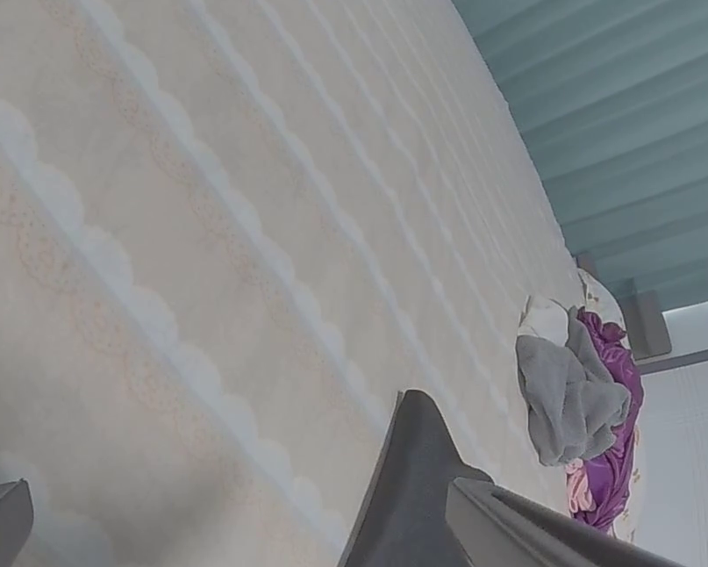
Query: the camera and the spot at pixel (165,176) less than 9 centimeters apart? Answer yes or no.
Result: No.
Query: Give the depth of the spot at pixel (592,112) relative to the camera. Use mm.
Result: That's 1467 millimeters.
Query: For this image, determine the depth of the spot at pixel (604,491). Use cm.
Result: The spot at pixel (604,491) sits about 69.8 centimeters away.
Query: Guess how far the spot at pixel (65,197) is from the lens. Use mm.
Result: 138 millimeters from the camera.
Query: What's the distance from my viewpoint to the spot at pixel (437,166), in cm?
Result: That's 48.8 centimeters.
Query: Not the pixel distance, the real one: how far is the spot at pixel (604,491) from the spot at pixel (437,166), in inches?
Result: Around 23.8 inches, point to point.
